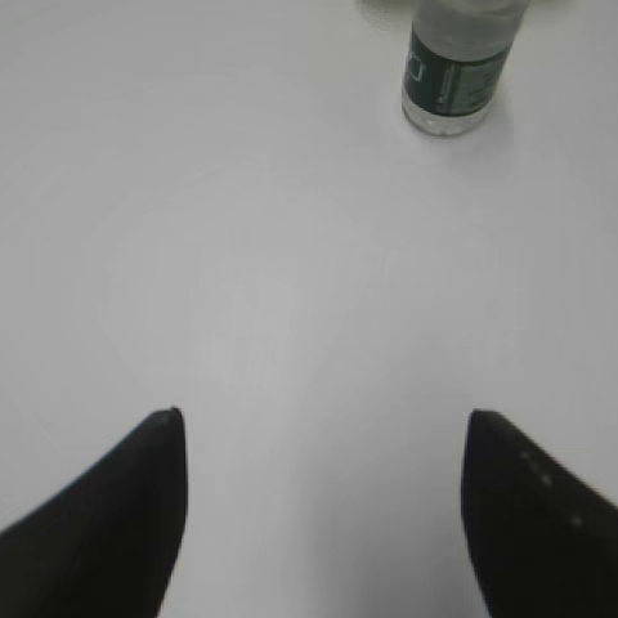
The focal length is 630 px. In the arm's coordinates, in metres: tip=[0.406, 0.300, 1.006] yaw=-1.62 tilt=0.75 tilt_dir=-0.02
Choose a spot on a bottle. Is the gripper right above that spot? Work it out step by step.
Bottle: at (460, 37)
Going straight down, the gripper lands at: (327, 510)
Gap right in the picture ≈ 0.073 m
Gap up in the picture ≈ 0.235 m
Picture right, in the arm's axes = (cos(yaw), sin(yaw)) = (cos(-1.62), sin(-1.62)) = (-0.049, -0.999)
Picture up, in the arm's axes = (-sin(yaw), cos(yaw)) = (0.999, -0.049)
Move = gap right × picture right + gap up × picture up = 0.073 × (-0.049, -0.999) + 0.235 × (0.999, -0.049) = (0.231, -0.084) m
Goal = tip + move = (0.406, 0.300) + (0.231, -0.084) = (0.637, 0.216) m
Distance to move = √(0.231² + (-0.084)²) = 0.246 m
Lined up (within 0.02 m)? 0.246 ≥ 0.02, so no
